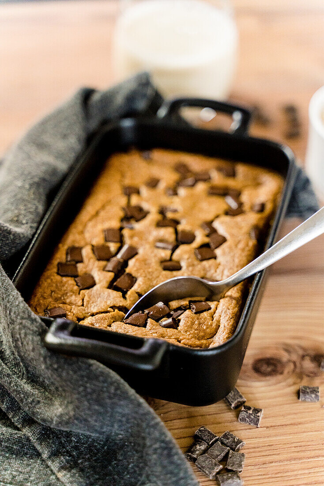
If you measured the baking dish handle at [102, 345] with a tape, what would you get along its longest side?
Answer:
Around 0.058 m
